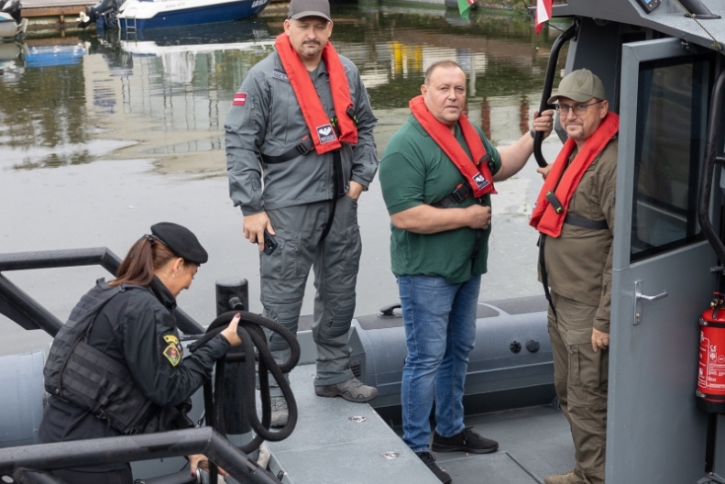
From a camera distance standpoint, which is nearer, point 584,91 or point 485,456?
point 584,91

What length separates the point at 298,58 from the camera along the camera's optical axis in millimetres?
4997

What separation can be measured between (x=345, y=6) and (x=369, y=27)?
354 centimetres

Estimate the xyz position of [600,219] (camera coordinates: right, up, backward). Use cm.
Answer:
(81, 8, -418)

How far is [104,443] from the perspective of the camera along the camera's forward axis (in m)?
3.42

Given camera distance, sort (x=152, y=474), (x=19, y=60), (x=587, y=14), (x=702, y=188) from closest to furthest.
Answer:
(x=702, y=188) → (x=587, y=14) → (x=152, y=474) → (x=19, y=60)

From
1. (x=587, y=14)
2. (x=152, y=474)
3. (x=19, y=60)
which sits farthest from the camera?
(x=19, y=60)

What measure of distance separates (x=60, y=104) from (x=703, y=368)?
14.5 meters

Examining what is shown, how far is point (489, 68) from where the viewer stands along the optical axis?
62.8ft

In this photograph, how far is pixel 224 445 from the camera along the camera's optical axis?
342 cm

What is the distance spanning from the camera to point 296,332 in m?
5.19

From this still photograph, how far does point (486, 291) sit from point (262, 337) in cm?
499

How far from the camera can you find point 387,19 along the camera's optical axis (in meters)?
26.0

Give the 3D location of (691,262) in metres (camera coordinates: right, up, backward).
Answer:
(1.05, -0.07, -3.92)

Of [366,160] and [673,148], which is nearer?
[673,148]

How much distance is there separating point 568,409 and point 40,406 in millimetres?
2142

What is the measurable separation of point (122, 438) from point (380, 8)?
2493cm

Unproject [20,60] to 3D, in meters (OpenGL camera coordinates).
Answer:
(-5.87, 3.11, -21.81)

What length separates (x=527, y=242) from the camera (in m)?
10.0

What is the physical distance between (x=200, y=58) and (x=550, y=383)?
16.5 metres

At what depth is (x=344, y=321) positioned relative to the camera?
5.08m

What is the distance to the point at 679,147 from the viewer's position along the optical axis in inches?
152

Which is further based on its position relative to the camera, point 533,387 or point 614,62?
point 533,387
